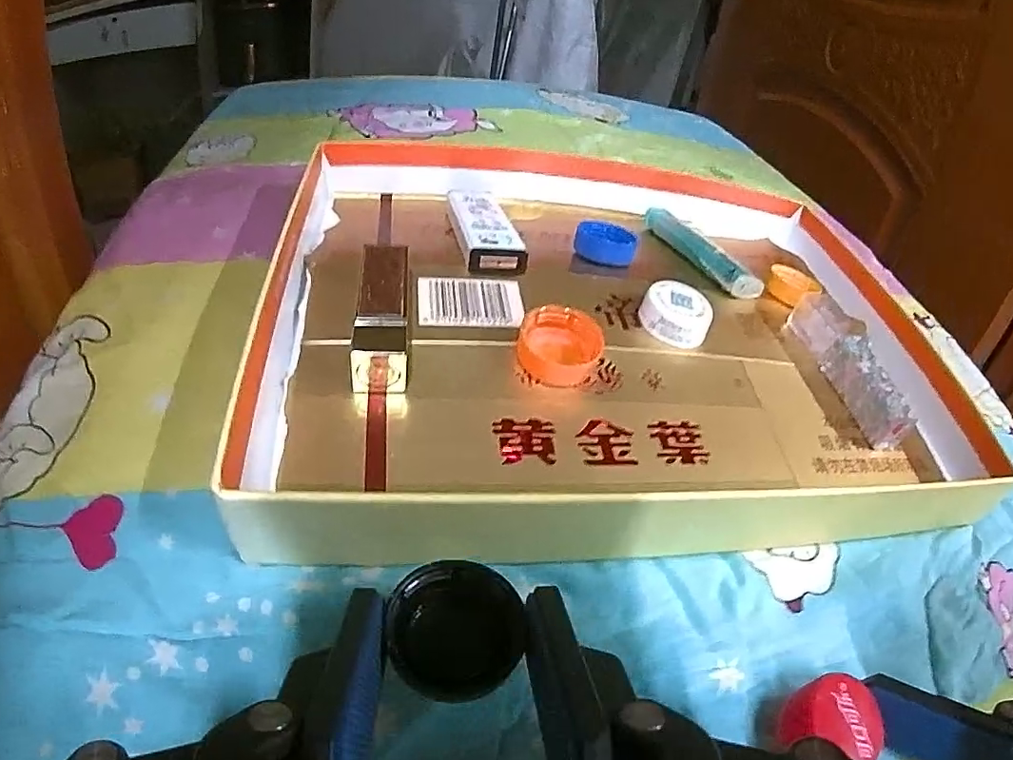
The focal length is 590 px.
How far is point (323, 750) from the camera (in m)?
0.07
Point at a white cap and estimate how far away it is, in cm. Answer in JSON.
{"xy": [679, 314], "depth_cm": 21.7}
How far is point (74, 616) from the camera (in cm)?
13.0
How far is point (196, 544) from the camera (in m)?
0.15
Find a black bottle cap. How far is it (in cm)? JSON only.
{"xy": [457, 636], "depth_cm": 12.3}
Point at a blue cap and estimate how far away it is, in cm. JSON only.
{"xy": [599, 242], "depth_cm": 25.1}
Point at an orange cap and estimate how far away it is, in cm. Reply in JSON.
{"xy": [557, 341], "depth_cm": 20.7}
